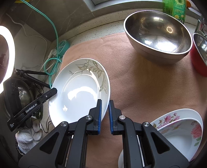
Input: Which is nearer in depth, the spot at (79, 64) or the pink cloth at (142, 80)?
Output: The pink cloth at (142, 80)
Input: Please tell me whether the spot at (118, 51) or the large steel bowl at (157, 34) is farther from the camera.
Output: The spot at (118, 51)
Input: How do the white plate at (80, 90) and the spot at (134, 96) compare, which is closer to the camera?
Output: The spot at (134, 96)
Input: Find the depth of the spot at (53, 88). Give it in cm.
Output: 18.5 centimetres
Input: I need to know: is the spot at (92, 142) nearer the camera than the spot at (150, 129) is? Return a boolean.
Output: False
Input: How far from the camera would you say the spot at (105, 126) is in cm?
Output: 15.4 centimetres
